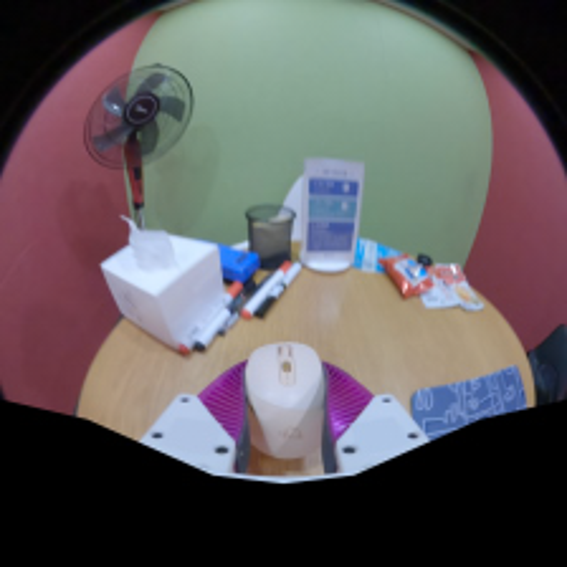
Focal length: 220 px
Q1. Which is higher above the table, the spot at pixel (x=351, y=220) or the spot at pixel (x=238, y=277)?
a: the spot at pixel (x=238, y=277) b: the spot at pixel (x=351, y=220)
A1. b

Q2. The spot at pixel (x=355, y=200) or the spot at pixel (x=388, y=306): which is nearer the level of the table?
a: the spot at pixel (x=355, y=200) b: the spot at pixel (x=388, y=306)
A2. b

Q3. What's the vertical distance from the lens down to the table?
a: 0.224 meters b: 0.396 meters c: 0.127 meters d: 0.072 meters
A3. a

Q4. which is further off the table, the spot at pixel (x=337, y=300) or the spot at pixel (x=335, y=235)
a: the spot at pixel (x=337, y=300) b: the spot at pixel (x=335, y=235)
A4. b

